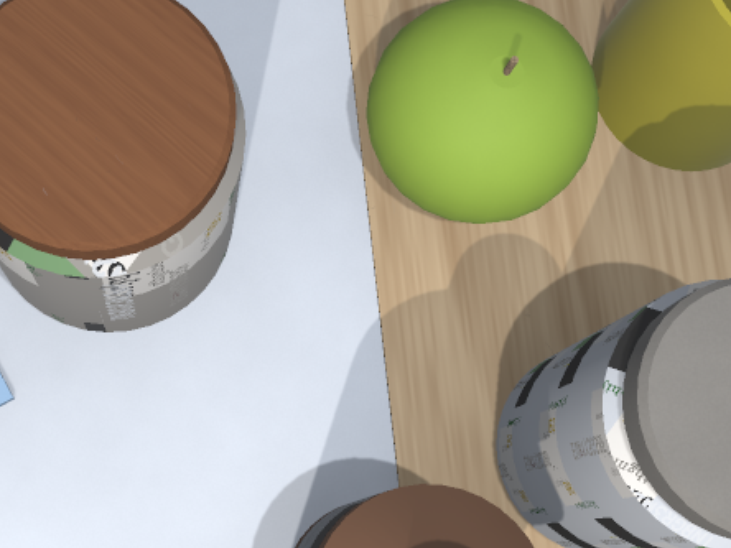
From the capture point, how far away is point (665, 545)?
36.1 centimetres

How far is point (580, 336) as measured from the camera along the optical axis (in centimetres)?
47.5

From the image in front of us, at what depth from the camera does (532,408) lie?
414 mm

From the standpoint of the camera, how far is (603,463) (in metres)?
0.349

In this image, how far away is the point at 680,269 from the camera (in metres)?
0.486

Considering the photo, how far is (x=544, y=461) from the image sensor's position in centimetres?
40.0

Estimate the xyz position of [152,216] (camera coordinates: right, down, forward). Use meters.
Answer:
(-0.058, -0.016, 0.345)

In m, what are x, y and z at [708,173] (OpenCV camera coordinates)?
(0.128, -0.038, 0.496)

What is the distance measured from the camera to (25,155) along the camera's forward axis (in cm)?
34.4

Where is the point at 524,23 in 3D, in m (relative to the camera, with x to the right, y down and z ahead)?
(0.051, -0.082, 0.423)

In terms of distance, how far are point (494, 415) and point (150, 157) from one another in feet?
0.579

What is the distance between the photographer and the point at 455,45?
418mm

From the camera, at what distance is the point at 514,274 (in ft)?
1.563
